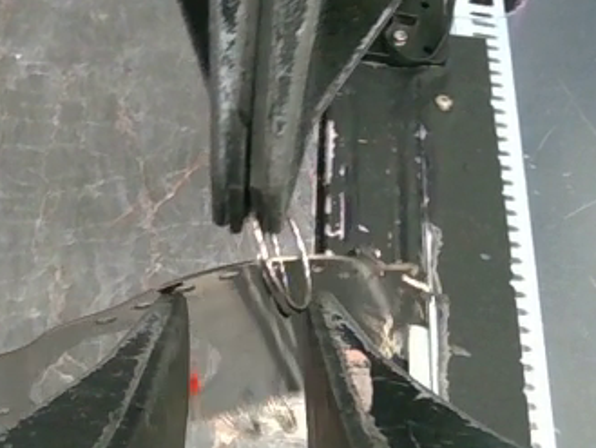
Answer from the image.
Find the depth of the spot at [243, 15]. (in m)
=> About 0.120 meters
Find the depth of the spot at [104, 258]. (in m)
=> About 0.430 meters
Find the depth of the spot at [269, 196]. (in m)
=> About 0.123 meters
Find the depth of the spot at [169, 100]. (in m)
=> About 0.485 meters
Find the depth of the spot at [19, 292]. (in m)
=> About 0.413 meters
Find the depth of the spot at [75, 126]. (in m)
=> About 0.465 meters
